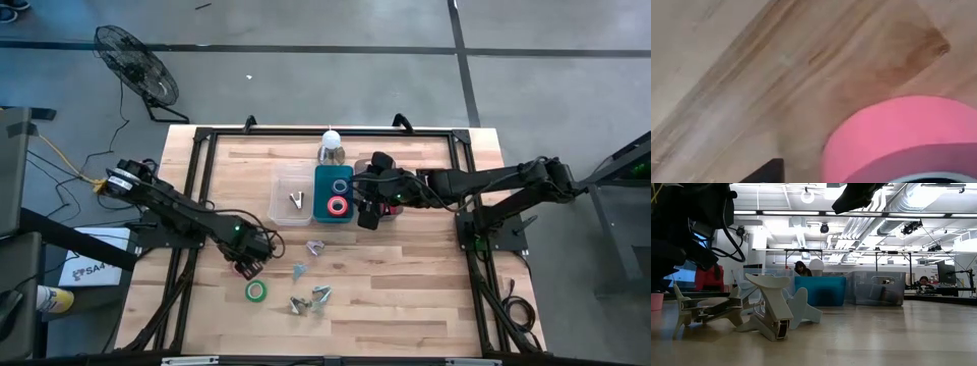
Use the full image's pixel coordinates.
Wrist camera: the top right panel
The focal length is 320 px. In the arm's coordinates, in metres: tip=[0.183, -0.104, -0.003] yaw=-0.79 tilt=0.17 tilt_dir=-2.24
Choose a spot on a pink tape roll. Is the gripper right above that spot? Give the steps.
Pink tape roll: at (909, 130)
Where the gripper would land: (840, 176)
Offset right in the image ≈ 0.014 m
Offset up in the image ≈ 0.030 m
Image right, in the arm's axes = (cos(yaw), sin(yaw)) = (cos(-0.79), sin(-0.79)) = (0.704, -0.710)
Image up, in the arm's axes = (-sin(yaw), cos(yaw)) = (0.710, 0.704)
Move = offset right × image right + offset up × image up = 0.014 × (0.704, -0.710) + 0.030 × (0.710, 0.704) = (0.031, 0.011) m
Target = tip + move = (0.183, -0.104) + (0.031, 0.011) = (0.214, -0.093) m
Distance to move = √(0.031² + 0.011²) = 0.033 m
Lined up (within 0.02 m)? 0.033 ≥ 0.02, so no
